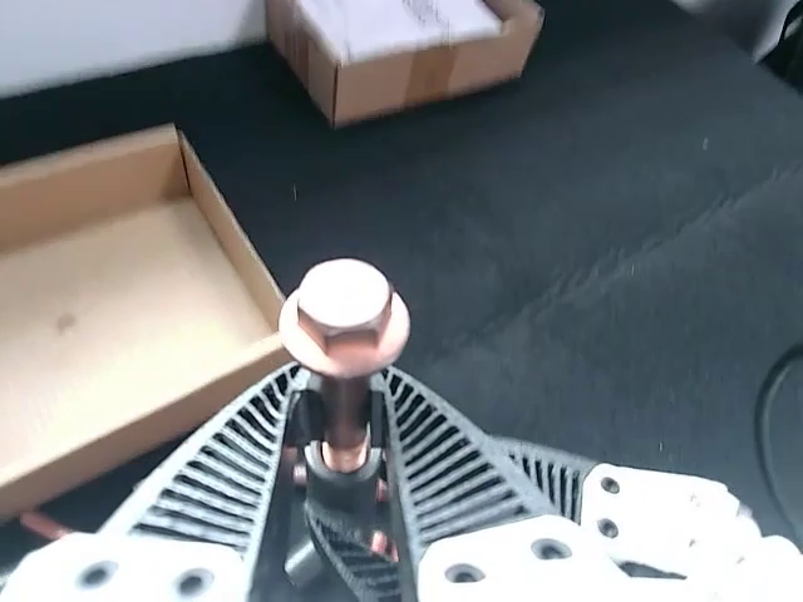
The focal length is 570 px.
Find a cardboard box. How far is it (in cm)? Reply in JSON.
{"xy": [394, 82], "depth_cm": 41.2}
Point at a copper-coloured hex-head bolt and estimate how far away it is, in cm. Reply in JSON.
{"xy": [344, 325], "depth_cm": 8.7}
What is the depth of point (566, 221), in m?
0.397
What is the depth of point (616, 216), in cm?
41.1
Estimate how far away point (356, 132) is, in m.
0.406
